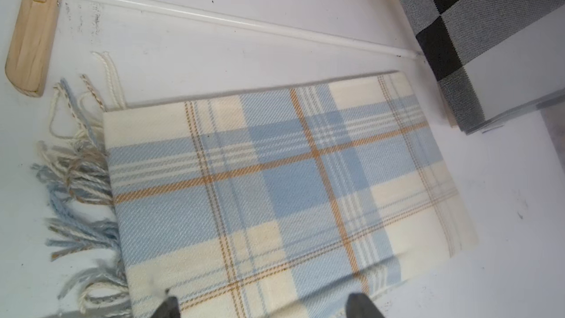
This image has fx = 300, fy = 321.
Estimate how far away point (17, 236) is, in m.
0.248
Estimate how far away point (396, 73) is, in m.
0.478
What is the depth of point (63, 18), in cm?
32.2
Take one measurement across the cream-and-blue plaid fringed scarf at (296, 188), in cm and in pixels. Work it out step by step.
Real size ≈ 47.4 cm
Opposite edges: (82, 290), (428, 127)
Size in pixels = √((428 - 82)² + (290 - 127)²) = 382 px
